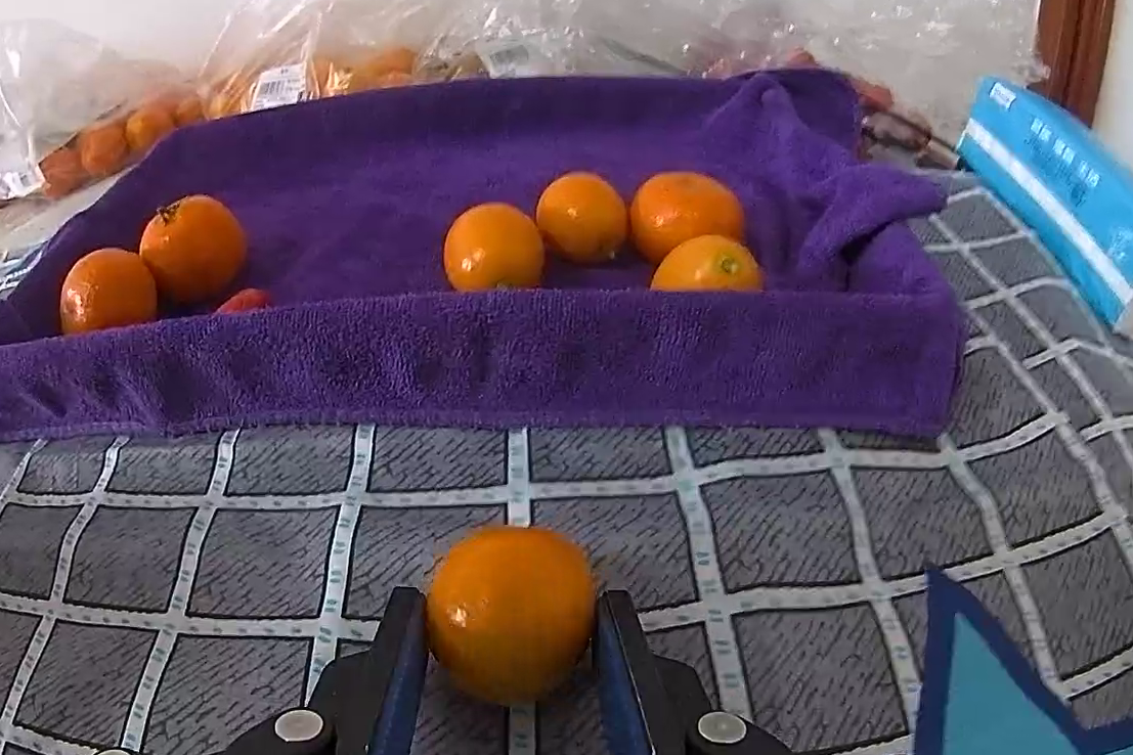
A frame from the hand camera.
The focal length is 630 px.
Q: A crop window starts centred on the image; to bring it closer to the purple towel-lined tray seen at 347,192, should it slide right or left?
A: Left.
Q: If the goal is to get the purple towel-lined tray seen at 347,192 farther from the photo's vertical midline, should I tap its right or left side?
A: Right.
